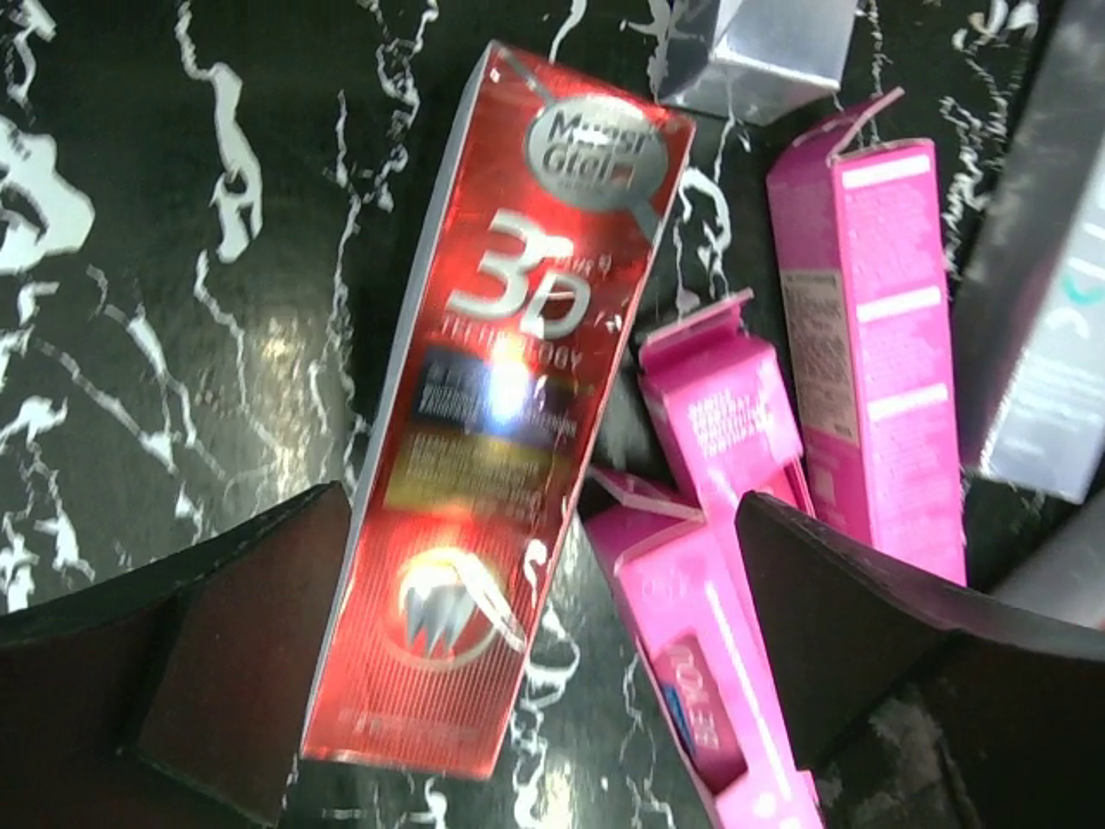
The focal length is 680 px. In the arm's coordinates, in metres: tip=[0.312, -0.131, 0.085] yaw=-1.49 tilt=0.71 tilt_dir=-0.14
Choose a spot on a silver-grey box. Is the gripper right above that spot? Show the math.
Silver-grey box: at (746, 59)
Where the gripper would land: (523, 468)
Gap right in the image ≈ 0.054 m
Gap up in the image ≈ 0.105 m
Image right, in the arm's axes = (cos(yaw), sin(yaw)) = (cos(-1.49), sin(-1.49)) = (0.081, -0.997)
Image up, in the arm's axes = (-sin(yaw), cos(yaw)) = (0.997, 0.081)
Move = gap right * image right + gap up * image up = 0.054 * (0.081, -0.997) + 0.105 * (0.997, 0.081) = (0.109, -0.045) m
Target = tip + move = (0.312, -0.131) + (0.109, -0.045) = (0.421, -0.176) m
Distance to move = sqrt(0.109^2 + (-0.045)^2) = 0.118 m
Lined up (within 0.02 m)? 0.118 >= 0.02, so no
